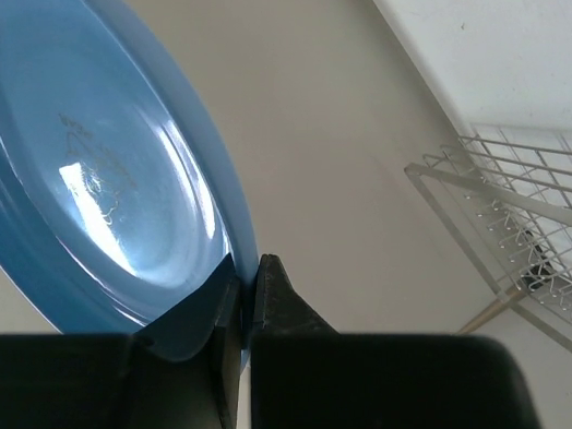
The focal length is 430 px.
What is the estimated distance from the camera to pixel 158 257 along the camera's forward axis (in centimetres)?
18.5

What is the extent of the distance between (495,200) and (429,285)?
190 millimetres

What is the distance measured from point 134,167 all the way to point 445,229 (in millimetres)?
699

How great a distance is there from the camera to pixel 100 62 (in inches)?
5.63

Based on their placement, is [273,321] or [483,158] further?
[483,158]

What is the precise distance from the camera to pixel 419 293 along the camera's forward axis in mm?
803

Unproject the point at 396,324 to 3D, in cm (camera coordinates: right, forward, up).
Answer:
(20.8, 81.4, -20.7)

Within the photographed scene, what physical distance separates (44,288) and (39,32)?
0.139 meters

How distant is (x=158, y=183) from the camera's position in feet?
0.527

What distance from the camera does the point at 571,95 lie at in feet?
1.335

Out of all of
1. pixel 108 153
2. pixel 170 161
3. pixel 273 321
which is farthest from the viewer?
pixel 108 153

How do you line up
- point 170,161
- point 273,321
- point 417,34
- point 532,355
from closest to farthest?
point 273,321 → point 170,161 → point 417,34 → point 532,355

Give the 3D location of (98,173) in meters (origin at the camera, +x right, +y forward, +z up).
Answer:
(-0.081, 0.183, 0.018)

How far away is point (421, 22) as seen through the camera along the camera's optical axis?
0.539m

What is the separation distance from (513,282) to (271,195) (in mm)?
510

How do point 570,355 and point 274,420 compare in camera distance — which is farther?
point 570,355

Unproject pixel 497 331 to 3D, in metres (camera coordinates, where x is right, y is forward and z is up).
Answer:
(0.395, 0.812, -0.218)

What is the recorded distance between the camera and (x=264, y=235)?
70.8 centimetres

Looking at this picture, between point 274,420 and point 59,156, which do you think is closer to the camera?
point 274,420

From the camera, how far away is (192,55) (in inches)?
23.87

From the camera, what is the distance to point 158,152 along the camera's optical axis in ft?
0.497

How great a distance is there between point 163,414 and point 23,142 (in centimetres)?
20.0

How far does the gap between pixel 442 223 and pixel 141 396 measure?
2.572 ft
